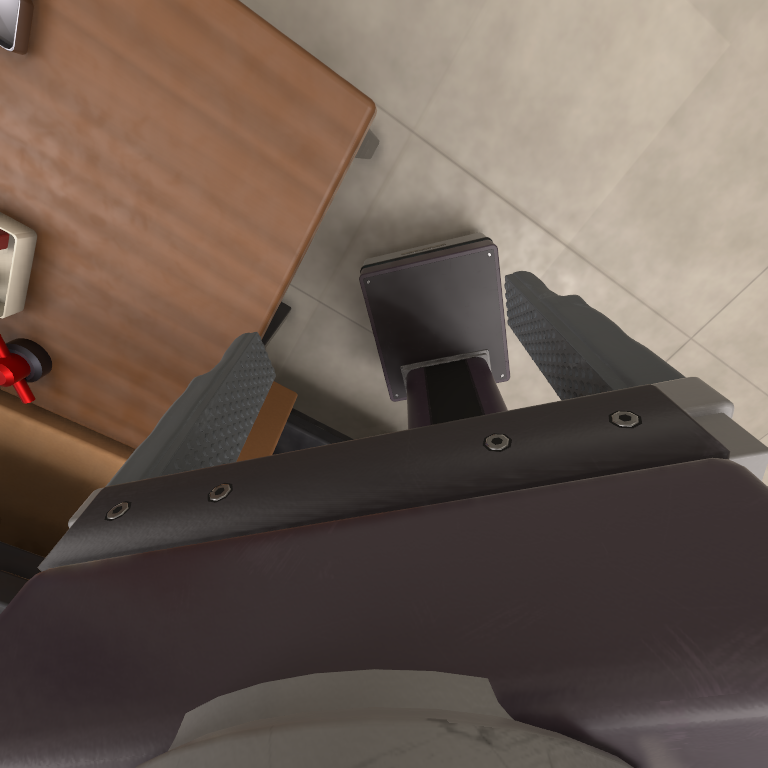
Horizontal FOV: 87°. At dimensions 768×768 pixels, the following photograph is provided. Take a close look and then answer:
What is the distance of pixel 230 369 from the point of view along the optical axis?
0.153 metres

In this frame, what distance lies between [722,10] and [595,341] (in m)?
1.549

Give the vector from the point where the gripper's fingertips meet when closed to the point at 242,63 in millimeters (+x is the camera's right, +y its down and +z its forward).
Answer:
(-165, -350, 291)

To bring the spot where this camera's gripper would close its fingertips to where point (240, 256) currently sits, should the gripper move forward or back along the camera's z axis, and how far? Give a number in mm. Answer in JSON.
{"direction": "forward", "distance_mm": 397}

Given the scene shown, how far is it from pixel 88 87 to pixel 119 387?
0.428 metres

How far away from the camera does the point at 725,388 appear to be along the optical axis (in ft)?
5.089

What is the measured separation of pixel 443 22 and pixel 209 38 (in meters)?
0.888

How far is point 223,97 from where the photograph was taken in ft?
1.611

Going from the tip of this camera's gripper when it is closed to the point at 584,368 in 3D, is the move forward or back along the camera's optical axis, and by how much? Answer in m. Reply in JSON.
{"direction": "back", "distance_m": 0.079}

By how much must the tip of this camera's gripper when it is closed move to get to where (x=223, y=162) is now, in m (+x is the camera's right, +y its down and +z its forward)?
(-0.207, -0.262, 0.341)

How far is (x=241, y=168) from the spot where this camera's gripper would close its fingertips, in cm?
46.6

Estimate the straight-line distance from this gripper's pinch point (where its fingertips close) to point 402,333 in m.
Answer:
1.050

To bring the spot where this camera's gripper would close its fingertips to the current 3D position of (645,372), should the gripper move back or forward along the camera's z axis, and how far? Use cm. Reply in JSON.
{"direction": "back", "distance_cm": 9.2}

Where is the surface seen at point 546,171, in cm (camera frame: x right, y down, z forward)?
(48.9, -64.0, 122.0)

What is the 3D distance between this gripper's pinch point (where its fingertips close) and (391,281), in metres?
1.003

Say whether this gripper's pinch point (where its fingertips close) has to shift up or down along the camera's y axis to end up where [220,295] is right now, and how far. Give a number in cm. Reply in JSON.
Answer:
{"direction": "up", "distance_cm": 10.8}

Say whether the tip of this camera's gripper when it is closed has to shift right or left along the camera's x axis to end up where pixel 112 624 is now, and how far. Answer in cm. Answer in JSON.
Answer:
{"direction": "left", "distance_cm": 3.6}

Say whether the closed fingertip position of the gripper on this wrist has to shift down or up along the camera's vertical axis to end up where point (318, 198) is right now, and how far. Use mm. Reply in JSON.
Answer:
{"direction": "up", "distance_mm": 223}

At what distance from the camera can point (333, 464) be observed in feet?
0.241

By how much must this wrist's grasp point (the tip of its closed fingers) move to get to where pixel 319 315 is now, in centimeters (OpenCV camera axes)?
(-23.2, -22.1, 127.6)
